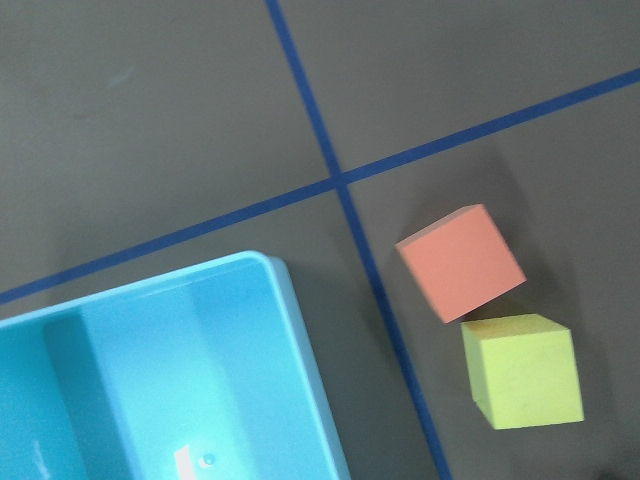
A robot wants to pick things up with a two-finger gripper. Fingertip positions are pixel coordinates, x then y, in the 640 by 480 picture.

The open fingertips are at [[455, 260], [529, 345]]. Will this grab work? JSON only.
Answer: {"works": false, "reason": "finger_hits_object"}

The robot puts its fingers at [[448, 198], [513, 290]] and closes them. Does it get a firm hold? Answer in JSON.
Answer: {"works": true}

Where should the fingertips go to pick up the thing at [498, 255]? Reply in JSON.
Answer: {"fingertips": [[403, 288], [504, 232]]}

